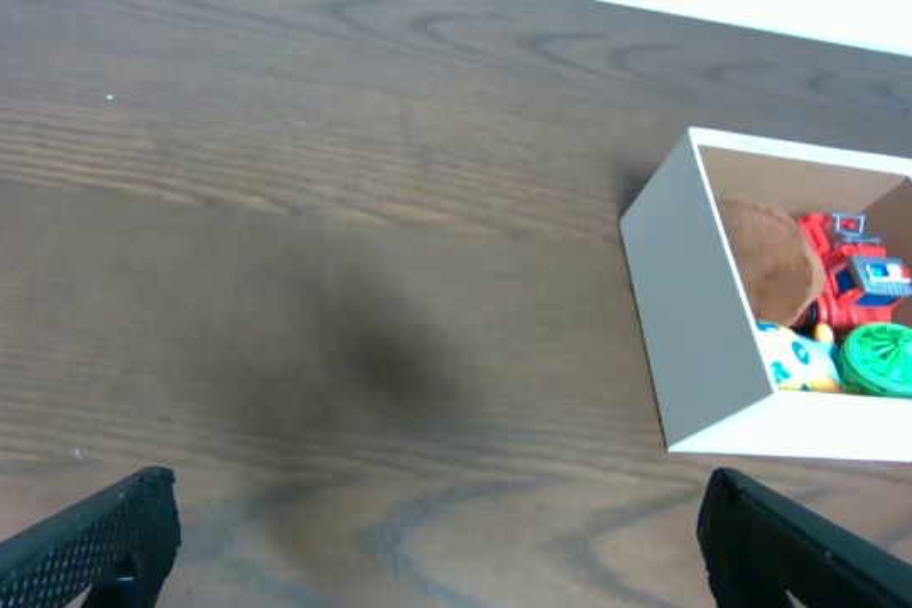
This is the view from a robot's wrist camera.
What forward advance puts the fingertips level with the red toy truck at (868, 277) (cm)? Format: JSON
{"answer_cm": 26.3}
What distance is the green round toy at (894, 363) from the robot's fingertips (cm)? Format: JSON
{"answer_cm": 36.3}
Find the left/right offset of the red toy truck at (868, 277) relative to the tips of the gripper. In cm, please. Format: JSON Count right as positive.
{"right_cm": 29.2}
